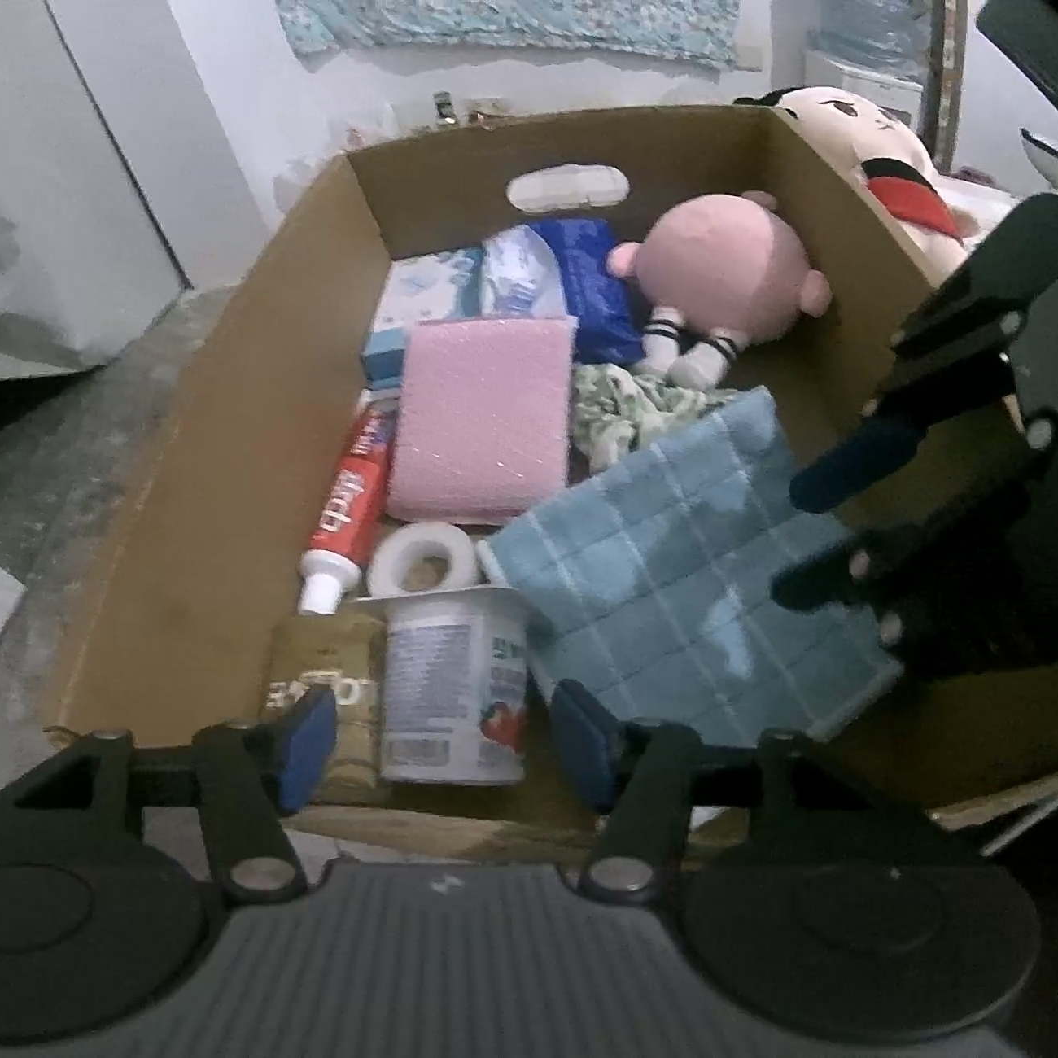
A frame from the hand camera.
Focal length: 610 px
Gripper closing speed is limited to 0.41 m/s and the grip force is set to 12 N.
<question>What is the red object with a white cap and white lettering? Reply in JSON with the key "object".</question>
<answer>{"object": "tube of toothpaste"}</answer>
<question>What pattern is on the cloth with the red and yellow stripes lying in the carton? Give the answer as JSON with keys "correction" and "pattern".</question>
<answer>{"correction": "the cloth is blue, not red and yellow striped", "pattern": "a grid of pale lines"}</answer>
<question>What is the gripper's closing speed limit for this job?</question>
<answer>The closing speed limit is 0.41 m/s.</answer>
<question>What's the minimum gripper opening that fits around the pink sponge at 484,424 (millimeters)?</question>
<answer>roughly 78 mm</answer>
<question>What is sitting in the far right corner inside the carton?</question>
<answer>A round pink plush toy</answer>
